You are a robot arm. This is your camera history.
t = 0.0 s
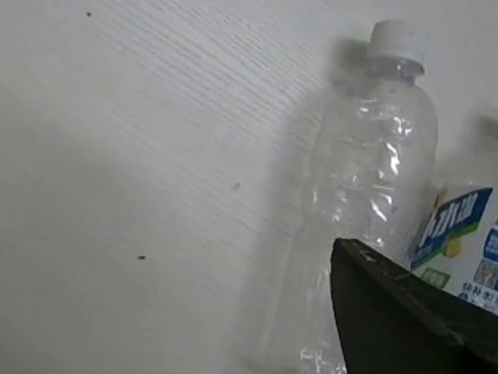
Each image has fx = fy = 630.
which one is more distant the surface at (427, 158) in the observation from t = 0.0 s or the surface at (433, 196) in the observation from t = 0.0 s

the surface at (433, 196) in the observation from t = 0.0 s

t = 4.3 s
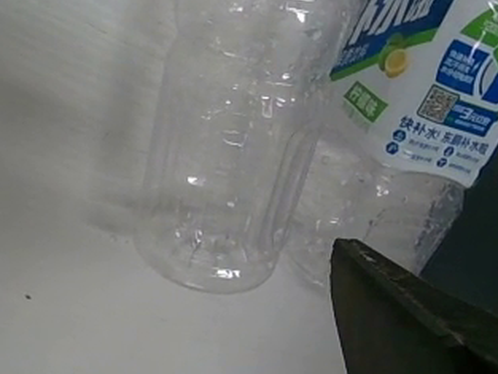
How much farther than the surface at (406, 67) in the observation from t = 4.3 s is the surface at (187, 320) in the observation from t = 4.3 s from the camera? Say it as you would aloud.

eleven centimetres

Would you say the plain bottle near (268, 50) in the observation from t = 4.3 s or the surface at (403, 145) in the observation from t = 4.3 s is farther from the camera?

the surface at (403, 145) in the observation from t = 4.3 s

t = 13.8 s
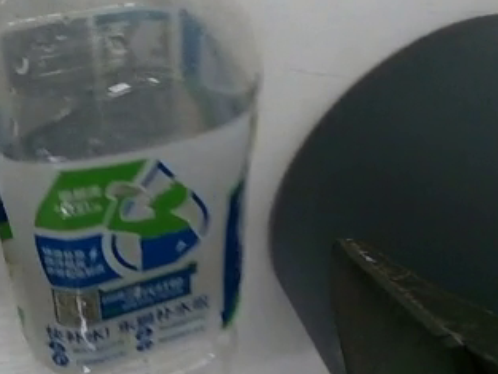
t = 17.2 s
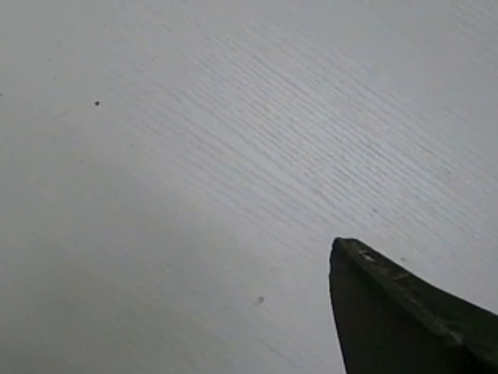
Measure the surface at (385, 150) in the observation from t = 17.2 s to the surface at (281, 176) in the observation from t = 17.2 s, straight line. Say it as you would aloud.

six centimetres

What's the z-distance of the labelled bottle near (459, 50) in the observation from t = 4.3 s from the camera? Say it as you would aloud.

twenty-three centimetres

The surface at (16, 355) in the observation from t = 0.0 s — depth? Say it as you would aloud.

thirty-four centimetres

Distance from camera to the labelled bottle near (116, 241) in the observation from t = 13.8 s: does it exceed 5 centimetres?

yes

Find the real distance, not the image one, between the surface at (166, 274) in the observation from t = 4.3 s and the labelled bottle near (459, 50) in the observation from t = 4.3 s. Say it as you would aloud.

fourteen centimetres

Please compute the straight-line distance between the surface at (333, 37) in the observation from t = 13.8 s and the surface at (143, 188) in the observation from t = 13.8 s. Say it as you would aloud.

eleven centimetres

